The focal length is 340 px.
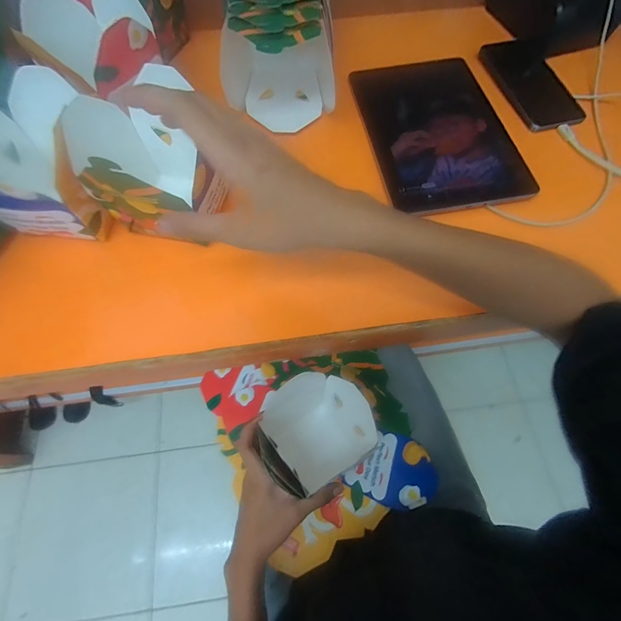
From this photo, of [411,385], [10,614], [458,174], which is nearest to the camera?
[458,174]

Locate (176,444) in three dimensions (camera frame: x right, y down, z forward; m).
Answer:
(-0.447, 0.447, 1.129)

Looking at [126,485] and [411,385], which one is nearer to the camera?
[411,385]

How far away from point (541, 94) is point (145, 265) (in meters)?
0.60

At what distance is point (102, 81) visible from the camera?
36.2 cm

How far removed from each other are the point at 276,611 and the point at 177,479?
32.45 inches

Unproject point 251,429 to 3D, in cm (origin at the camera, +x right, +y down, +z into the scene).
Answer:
(-6.8, 13.7, 39.0)

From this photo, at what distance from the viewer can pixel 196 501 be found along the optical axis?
1145 millimetres

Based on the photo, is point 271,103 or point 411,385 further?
point 411,385

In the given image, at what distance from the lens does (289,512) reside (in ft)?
1.21

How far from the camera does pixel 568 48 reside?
1.557 ft

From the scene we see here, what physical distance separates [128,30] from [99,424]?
1116 mm

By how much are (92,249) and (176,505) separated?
98.5 cm

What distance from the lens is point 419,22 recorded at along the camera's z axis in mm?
573

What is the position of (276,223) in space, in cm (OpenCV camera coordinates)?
(-2.1, -5.4, 21.1)

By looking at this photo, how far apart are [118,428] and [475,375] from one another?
1.20m

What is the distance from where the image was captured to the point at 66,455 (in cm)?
107.8

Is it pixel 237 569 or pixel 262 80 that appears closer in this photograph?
pixel 237 569

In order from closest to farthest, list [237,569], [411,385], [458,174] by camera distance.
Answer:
[237,569] → [458,174] → [411,385]

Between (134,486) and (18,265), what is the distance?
938 mm

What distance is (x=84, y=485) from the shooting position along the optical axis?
1061 millimetres

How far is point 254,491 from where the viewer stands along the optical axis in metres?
0.38

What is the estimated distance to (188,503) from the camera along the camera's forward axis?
112.0 centimetres
